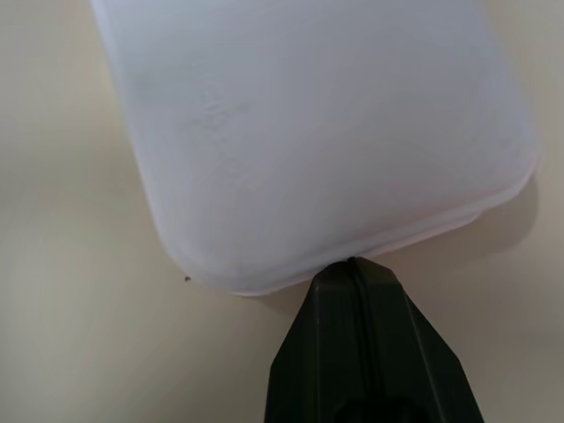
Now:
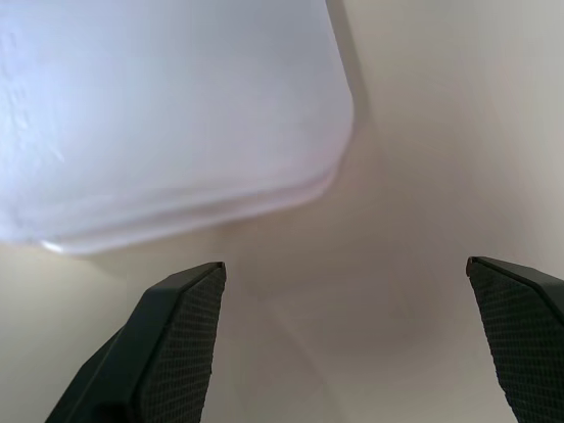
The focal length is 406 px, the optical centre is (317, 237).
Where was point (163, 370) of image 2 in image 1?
on the gripper
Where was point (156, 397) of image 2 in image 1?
on the gripper
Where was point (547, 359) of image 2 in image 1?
on the gripper
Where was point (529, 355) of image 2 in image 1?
on the gripper
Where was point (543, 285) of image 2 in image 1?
on the gripper
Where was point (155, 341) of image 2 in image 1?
on the gripper
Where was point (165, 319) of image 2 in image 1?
on the gripper
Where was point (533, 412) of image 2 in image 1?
on the gripper
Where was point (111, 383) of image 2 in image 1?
on the gripper
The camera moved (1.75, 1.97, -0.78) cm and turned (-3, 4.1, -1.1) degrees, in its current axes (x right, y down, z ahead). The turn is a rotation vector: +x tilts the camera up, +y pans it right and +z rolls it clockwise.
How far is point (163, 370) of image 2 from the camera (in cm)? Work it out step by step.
Match in image 1: it moves with the camera, so can't triangulate
Estimated depth ≈ 6.2 cm
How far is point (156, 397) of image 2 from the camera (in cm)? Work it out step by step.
Match in image 1: it moves with the camera, so can't triangulate
Estimated depth ≈ 6.0 cm
